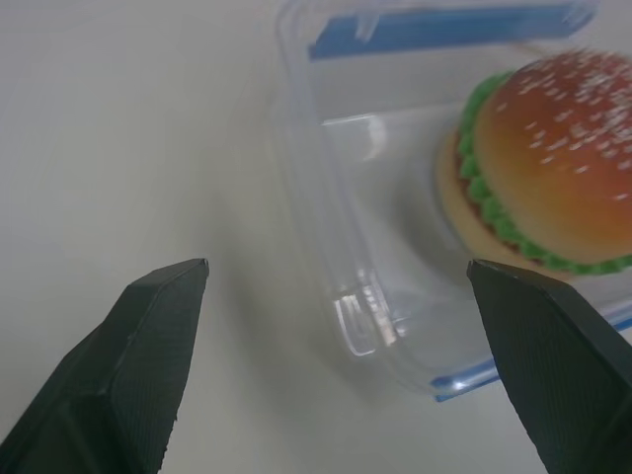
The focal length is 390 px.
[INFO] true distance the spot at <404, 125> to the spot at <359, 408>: 6.1 inches.
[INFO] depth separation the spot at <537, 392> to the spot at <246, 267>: 4.7 inches.
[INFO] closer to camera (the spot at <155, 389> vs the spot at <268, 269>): The spot at <155, 389>.
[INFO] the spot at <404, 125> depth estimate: 9.0 inches.
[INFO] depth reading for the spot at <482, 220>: 7.7 inches.
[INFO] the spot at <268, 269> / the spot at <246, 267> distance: 0.4 inches.
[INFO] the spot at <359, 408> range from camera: 6.9 inches.
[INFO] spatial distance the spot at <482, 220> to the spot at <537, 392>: 5.3 inches.
